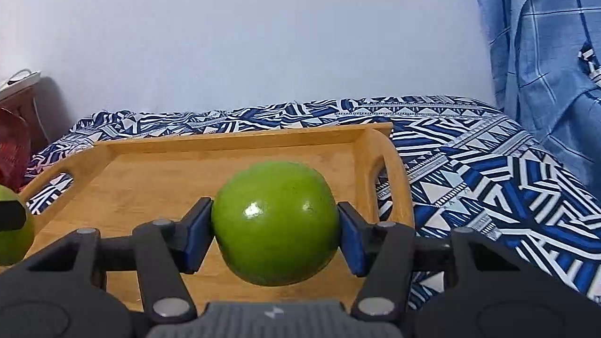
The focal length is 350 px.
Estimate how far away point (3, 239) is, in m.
0.167
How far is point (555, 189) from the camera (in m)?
0.259
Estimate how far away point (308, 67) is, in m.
0.624
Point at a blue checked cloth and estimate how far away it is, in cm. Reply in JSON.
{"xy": [562, 10], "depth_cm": 38.9}
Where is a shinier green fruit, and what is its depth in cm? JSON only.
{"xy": [277, 222], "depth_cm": 11.0}
